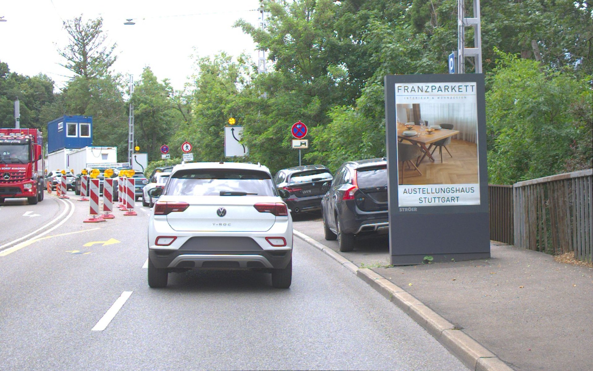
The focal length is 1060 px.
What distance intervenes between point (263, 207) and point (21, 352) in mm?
4039

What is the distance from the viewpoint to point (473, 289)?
11.8m

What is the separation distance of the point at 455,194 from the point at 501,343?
21.1 feet

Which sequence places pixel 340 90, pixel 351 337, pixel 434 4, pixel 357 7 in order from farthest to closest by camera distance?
pixel 357 7
pixel 340 90
pixel 434 4
pixel 351 337

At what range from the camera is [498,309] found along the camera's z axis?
1024 cm

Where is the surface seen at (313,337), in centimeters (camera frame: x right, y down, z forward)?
(17, 138, 947)

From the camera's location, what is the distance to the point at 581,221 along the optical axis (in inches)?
562

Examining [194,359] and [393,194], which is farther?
[393,194]

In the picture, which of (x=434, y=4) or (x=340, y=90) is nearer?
(x=434, y=4)

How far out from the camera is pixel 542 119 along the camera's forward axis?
22.1 metres

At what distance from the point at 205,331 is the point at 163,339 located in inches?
28.2

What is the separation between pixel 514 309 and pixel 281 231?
3.14 meters

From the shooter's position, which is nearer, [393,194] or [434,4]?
[393,194]

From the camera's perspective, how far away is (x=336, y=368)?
320 inches

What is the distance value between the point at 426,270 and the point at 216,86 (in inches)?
2081

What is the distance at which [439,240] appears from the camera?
48.0 ft

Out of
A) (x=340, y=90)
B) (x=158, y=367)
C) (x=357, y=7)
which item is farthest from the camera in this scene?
(x=357, y=7)

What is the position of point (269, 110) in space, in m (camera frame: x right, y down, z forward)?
(-1.23, -3.41, 51.27)

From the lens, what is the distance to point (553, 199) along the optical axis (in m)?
15.4

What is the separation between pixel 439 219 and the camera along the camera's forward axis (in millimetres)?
14637

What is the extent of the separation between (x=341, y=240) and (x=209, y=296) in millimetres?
8370

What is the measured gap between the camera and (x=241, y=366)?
812 cm

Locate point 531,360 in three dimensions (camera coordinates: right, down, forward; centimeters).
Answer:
(172, 129, 771)
